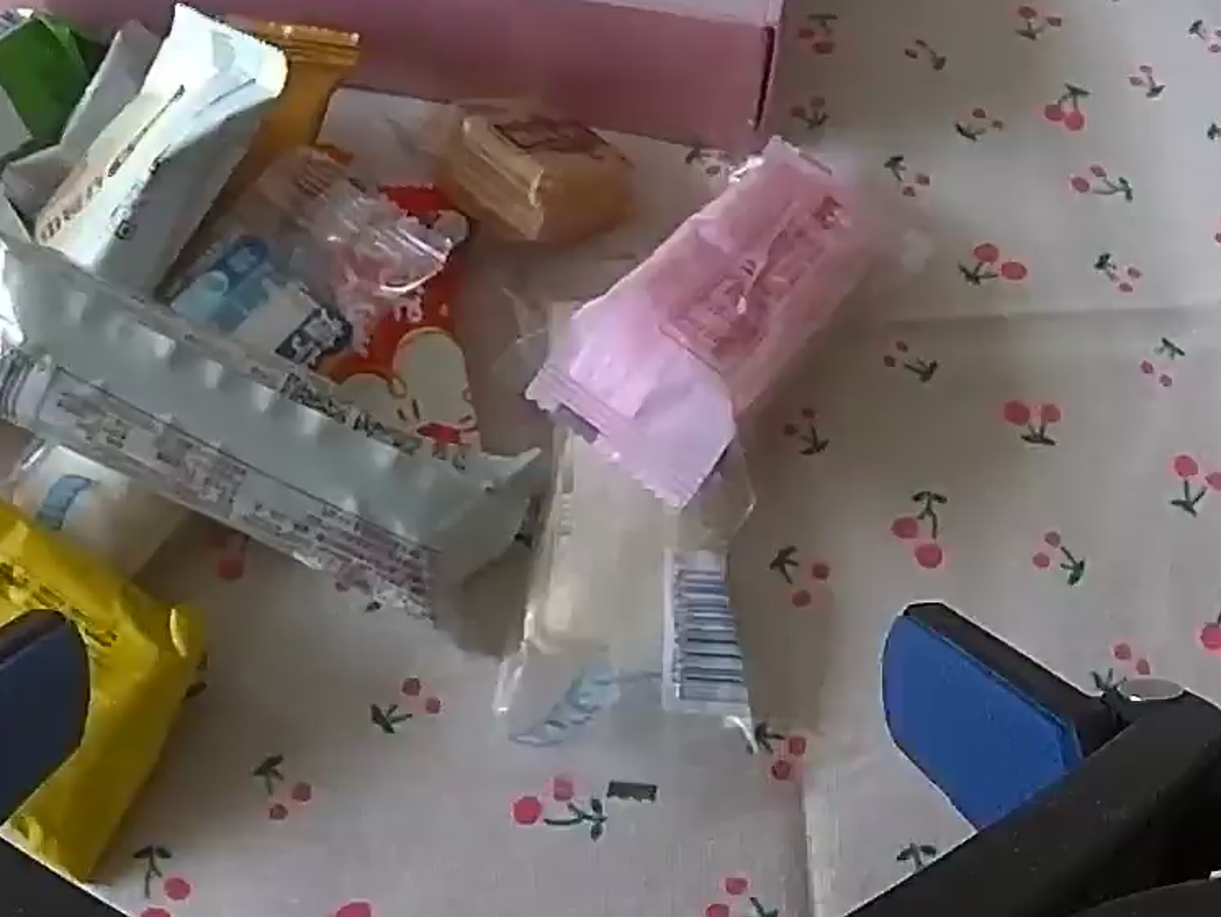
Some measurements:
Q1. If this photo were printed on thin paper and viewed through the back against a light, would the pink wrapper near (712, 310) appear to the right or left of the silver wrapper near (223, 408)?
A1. left

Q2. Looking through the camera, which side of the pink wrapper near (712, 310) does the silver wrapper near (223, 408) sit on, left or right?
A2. left

